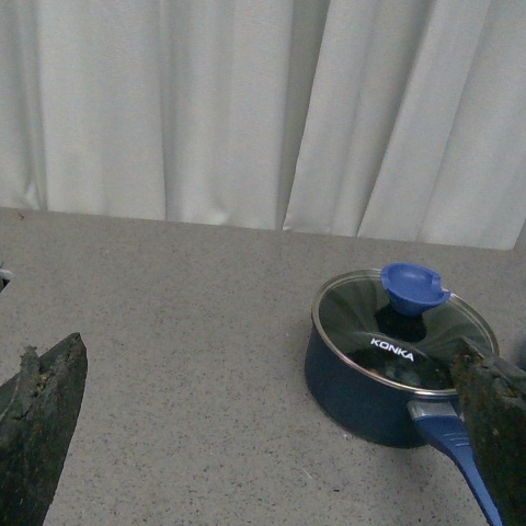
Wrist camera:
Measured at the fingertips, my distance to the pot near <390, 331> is 12.4 inches.
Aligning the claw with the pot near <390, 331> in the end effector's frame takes 5.4 inches right and 6.8 inches down.
